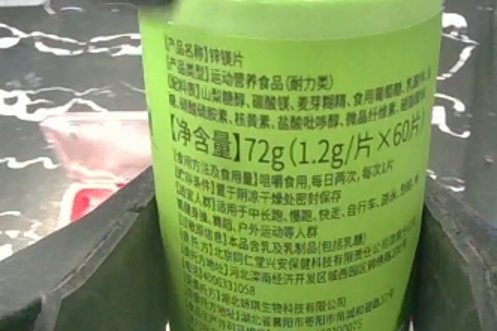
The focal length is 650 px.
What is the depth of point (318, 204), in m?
0.096
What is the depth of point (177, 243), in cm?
10.8
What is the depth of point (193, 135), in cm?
9.5
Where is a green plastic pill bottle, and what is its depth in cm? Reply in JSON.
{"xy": [291, 48], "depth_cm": 8.5}
